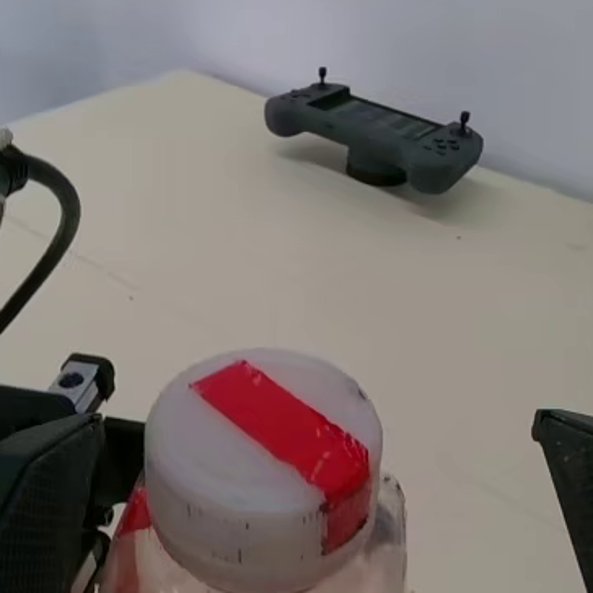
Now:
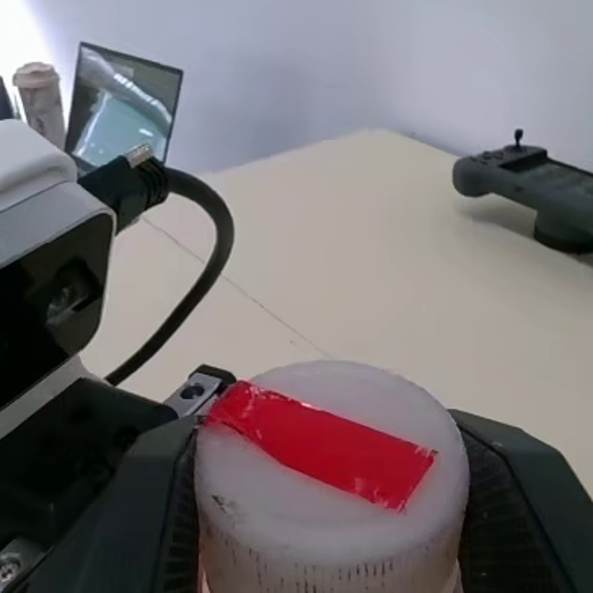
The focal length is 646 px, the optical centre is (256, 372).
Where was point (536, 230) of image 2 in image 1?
[349, 166]
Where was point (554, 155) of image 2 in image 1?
[356, 92]
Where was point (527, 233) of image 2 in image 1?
[340, 170]
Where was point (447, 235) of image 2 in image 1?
[266, 176]
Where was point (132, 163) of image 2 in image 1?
moved
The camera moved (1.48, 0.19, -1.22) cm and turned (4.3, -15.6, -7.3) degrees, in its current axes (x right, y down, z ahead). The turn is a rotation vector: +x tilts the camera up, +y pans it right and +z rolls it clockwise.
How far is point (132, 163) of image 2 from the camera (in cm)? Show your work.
Same point in image 1: it moved, so can't triangulate
Estimated depth ≈ 15.4 cm
